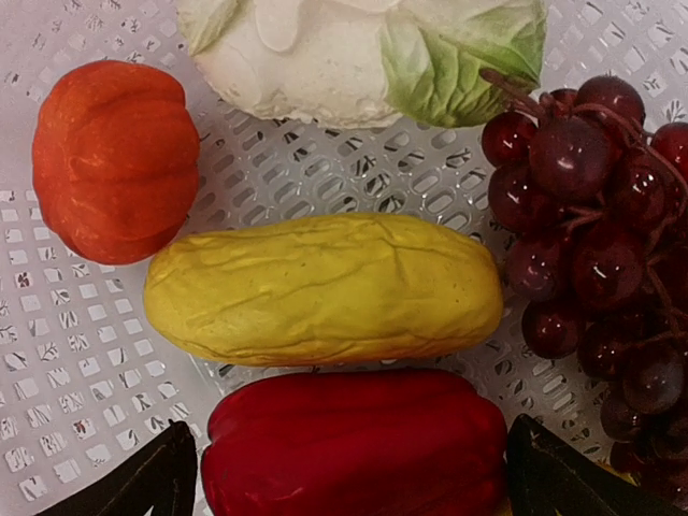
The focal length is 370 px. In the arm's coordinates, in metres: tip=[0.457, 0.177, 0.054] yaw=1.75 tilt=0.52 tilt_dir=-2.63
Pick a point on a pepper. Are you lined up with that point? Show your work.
Pepper: at (402, 441)
Spot straight below the gripper: (350, 443)
Gap right in the picture ≈ 0.016 m
Gap up in the picture ≈ 0.008 m
Picture right, in the arm's axes = (cos(yaw), sin(yaw)) = (cos(1.75), sin(1.75)) = (-0.178, 0.984)
Picture up, in the arm's axes = (-sin(yaw), cos(yaw)) = (-0.984, -0.178)
Move = gap right * picture right + gap up * picture up = 0.016 * (-0.178, 0.984) + 0.008 * (-0.984, -0.178) = (-0.011, 0.014) m
Goal = tip + move = (0.457, 0.177) + (-0.011, 0.014) = (0.446, 0.191) m
Length of the move = sqrt((-0.011)^2 + 0.014^2) = 0.018 m
Lined up (within 0.02 m)? 0.018 < 0.02, so yes
